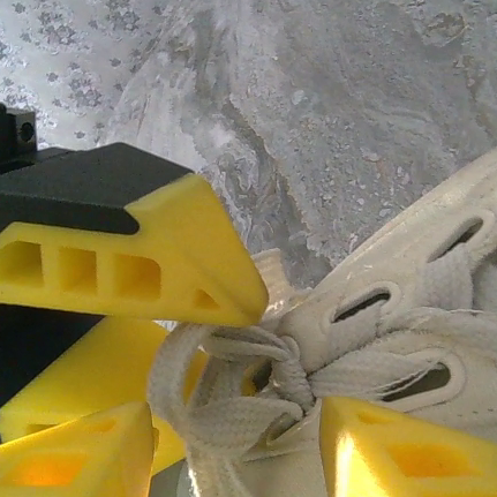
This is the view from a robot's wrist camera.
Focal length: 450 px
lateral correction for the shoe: 5 centimeters to the right.
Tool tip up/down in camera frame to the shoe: Up.
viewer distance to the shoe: 10 centimeters.
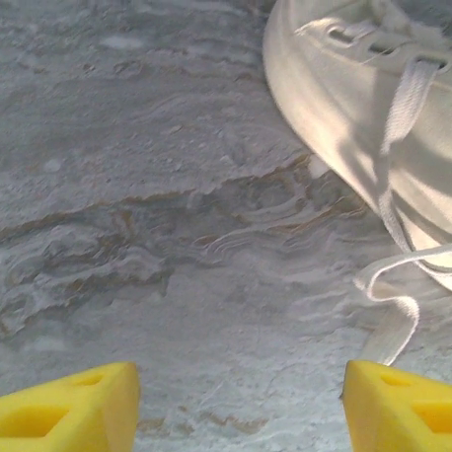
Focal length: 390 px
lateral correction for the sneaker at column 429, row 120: 9 centimeters to the right.
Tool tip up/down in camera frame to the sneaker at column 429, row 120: Up.
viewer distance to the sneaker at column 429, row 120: 19 centimeters.
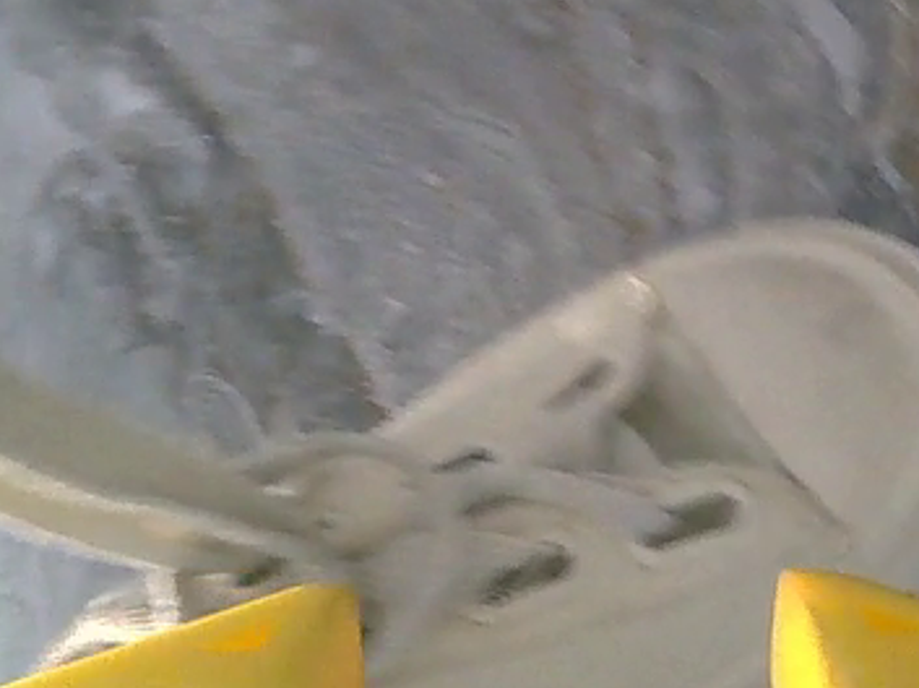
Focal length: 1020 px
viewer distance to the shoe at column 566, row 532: 18 centimeters.
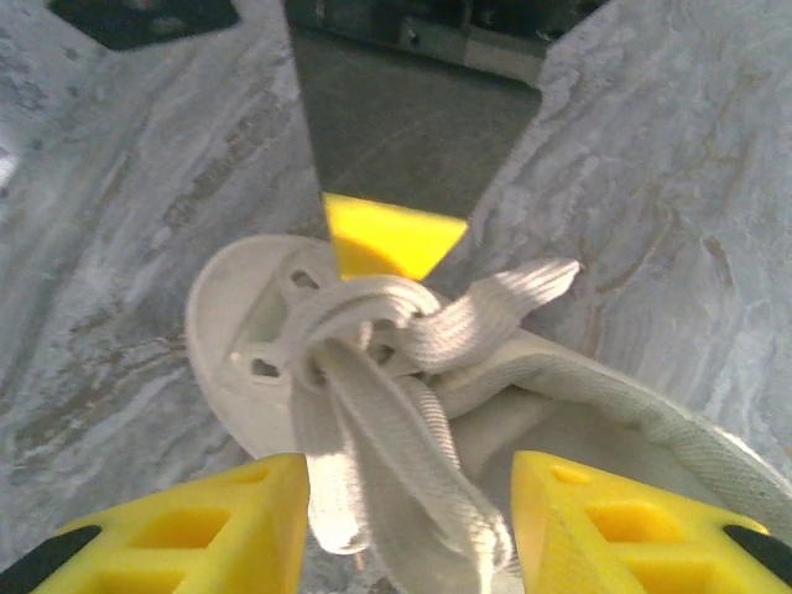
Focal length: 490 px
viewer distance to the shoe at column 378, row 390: 10 centimeters.
